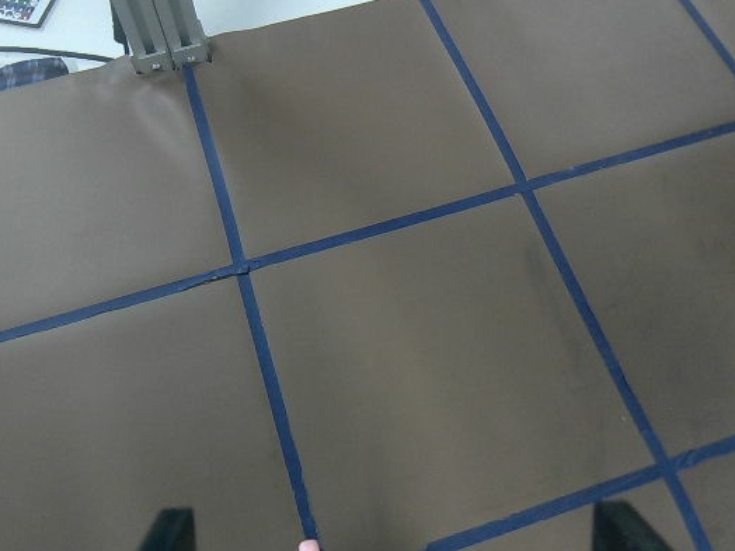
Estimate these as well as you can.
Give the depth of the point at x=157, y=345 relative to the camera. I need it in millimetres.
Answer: It's roughly 480 millimetres from the lens.
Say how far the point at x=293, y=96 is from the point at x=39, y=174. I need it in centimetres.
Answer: That's roughly 22.7 centimetres.
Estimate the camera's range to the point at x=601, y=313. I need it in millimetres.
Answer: Its depth is about 500 millimetres.
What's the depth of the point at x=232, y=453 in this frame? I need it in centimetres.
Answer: 44.9 centimetres or so.
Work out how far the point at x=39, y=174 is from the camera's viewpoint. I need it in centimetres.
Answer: It's roughly 53.7 centimetres from the lens.
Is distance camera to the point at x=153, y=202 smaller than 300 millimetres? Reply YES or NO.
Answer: NO
